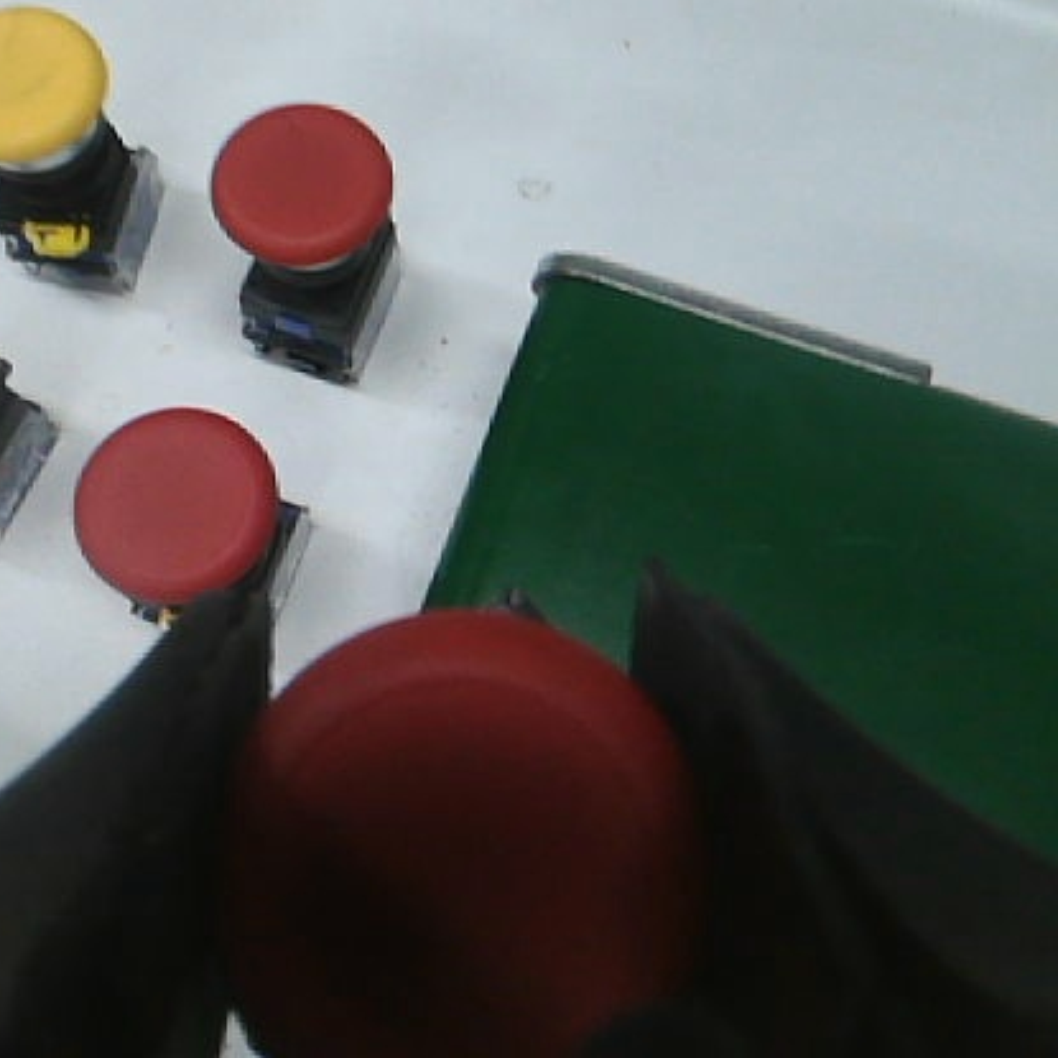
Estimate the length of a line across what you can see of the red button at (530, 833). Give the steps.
Actual size: about 3.6 cm
Edge pixels: (233, 833), (694, 833)
Size in pixels = 694 - 233 = 461 px
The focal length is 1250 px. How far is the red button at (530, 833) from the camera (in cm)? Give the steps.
Depth = focal length * actual size / size in pixels = 1250 * 3.6 / 461 = 9.8 cm
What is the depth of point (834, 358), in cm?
25.0
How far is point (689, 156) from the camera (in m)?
0.344
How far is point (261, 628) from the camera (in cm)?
11.9
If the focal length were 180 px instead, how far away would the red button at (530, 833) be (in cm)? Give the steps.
Depth = focal length * actual size / size in pixels = 180 * 3.6 / 461 = 1.4 cm
